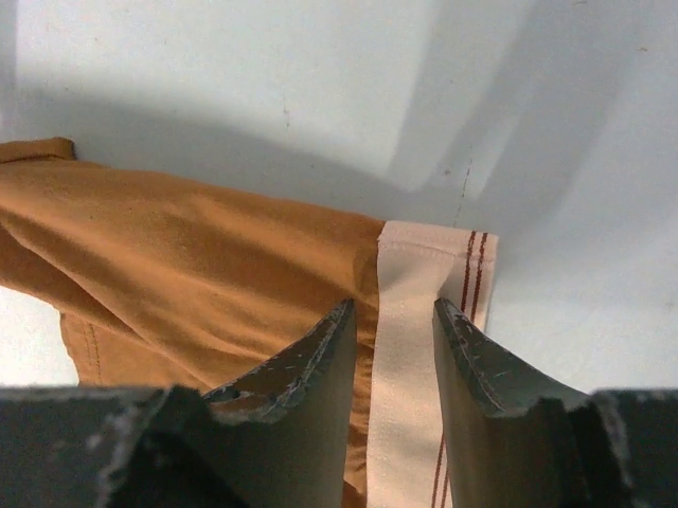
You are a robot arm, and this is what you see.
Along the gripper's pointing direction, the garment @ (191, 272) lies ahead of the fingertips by 1.4cm.
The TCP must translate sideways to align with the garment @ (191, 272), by 7.1cm to the left.
